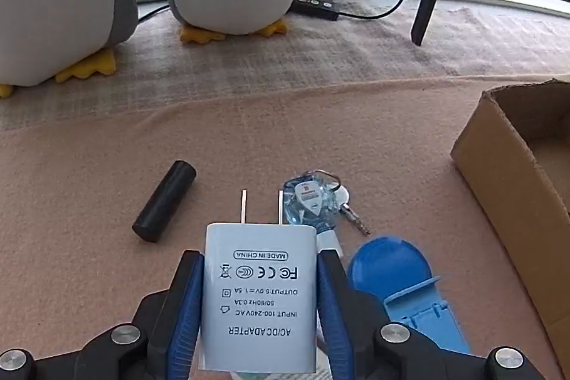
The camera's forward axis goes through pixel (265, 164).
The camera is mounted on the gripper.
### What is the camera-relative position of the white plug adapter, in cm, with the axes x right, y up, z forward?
[0.0, -3.7, 10.2]

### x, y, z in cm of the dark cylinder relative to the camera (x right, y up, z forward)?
[-4.7, -1.0, 22.1]

